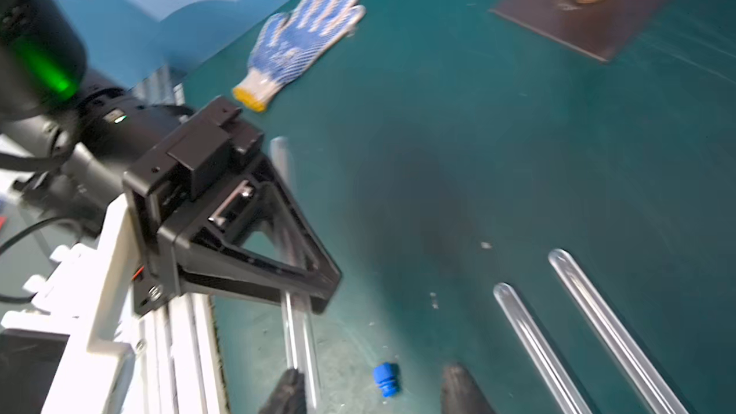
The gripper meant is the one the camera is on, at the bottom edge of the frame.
Prompt: How far ahead of the fingertips, along the approach axis, is the small blue stopper near 385,381? (Unit: centimeters) Round it.
Response: 14

Prompt: Can you see if the small blue stopper near 385,381 is left of the fingertips? (Y/N)
Response: N

